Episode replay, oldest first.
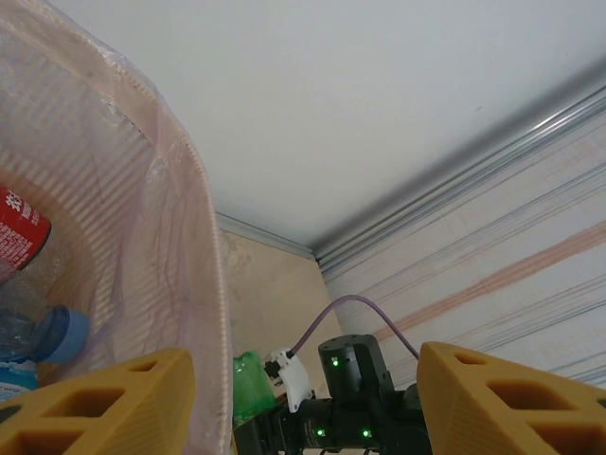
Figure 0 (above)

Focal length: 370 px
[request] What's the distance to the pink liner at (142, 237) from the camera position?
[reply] 212 mm
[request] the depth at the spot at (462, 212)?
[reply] 880 mm
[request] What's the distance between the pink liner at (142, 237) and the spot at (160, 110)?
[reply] 74 mm
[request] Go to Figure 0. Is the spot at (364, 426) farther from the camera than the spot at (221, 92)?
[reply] no
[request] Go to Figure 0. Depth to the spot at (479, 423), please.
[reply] 63 mm
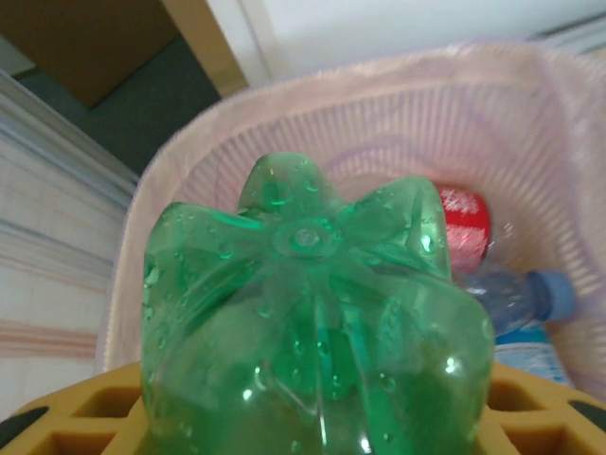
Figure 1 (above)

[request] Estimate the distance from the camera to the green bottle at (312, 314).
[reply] 59 mm
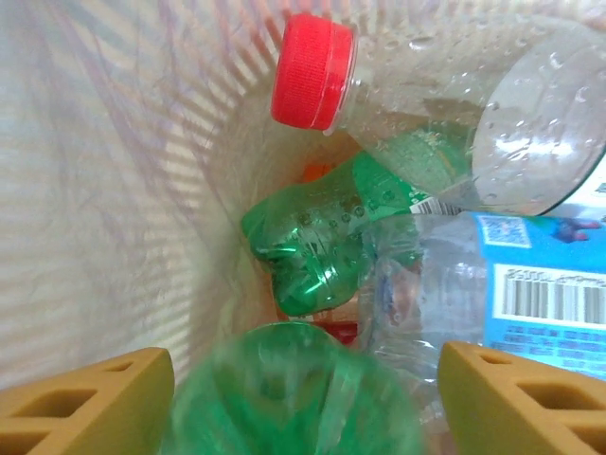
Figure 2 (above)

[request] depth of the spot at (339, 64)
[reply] 101 mm
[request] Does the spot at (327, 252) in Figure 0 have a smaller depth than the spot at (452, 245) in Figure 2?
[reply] no
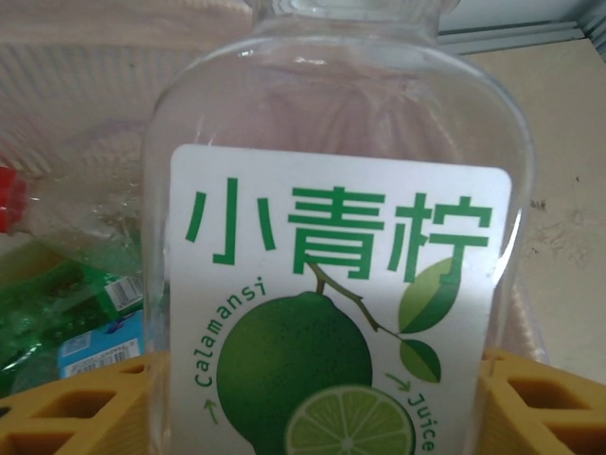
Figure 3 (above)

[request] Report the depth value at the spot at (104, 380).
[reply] 73 mm
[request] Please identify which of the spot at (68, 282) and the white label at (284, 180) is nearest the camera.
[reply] the white label at (284, 180)
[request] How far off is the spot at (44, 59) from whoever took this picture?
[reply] 137 mm
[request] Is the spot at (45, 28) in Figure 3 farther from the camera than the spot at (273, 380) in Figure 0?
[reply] no
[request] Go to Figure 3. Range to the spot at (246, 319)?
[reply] 60 mm
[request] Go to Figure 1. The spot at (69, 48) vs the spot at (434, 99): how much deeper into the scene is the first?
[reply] 1323 mm
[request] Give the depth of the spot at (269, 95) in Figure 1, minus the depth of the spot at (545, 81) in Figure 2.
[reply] 95 mm
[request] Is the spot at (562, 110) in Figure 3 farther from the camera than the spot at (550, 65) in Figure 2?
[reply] yes
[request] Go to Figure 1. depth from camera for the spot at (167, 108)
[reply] 1597 mm
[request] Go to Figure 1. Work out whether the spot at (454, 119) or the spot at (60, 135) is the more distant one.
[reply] the spot at (60, 135)
